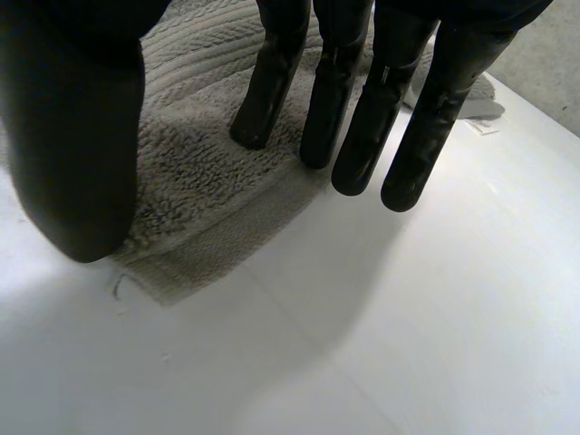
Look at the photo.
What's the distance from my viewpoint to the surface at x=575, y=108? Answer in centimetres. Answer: 46.7
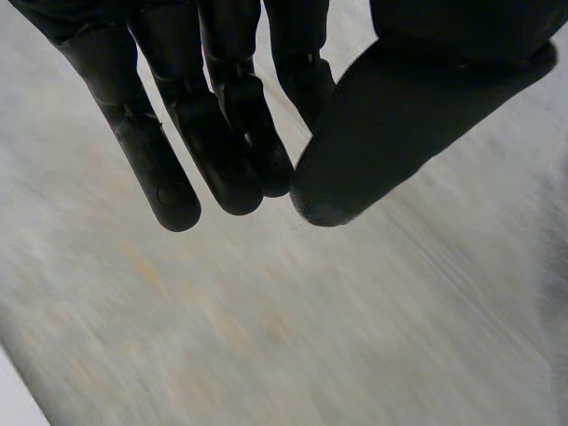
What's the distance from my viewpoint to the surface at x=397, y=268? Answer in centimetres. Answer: 54.9
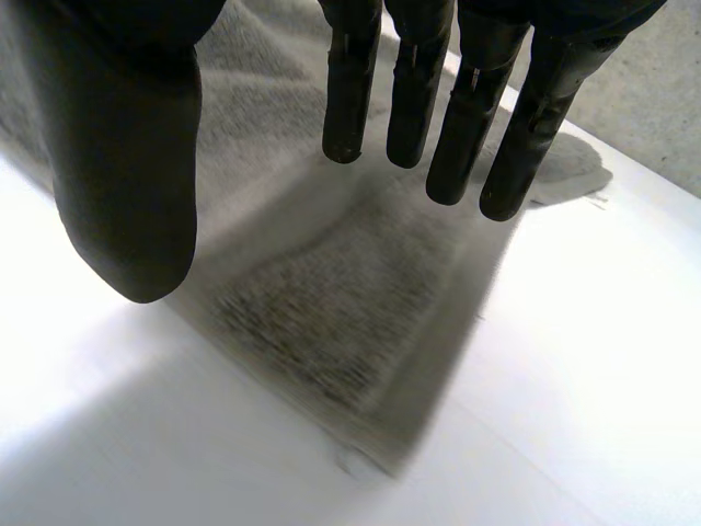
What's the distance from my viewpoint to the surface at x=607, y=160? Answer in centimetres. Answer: 50.0
